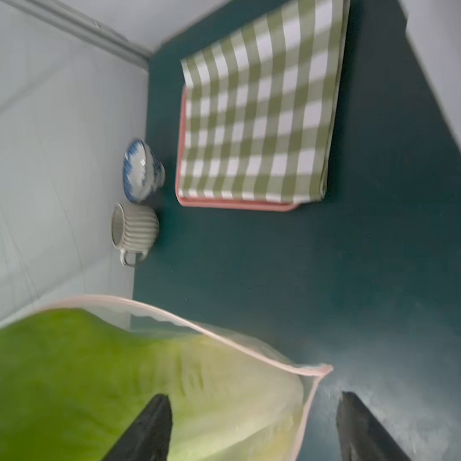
* **the pink tray @ (x=240, y=204) horizontal side vs hand:** left
* **range to the pink tray @ (x=240, y=204):** 43 cm
